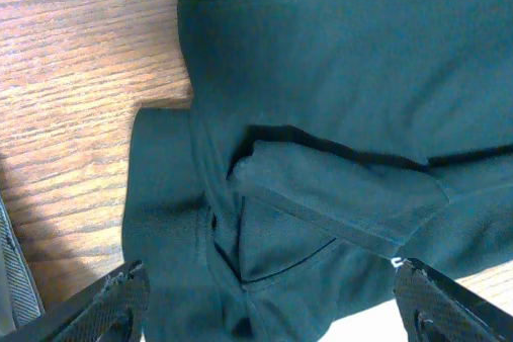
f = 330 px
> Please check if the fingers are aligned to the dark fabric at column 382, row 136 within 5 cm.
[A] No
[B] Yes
[A] No
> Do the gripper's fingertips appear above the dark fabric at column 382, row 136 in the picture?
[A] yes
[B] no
[B] no
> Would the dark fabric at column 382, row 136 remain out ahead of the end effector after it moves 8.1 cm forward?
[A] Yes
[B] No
[A] Yes
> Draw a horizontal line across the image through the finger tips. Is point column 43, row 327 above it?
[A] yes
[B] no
[B] no
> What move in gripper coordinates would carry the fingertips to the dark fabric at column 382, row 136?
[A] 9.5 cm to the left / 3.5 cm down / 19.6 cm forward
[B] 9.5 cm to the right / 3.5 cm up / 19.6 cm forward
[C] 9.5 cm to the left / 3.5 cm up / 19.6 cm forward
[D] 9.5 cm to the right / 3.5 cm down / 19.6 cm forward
[D] 9.5 cm to the right / 3.5 cm down / 19.6 cm forward
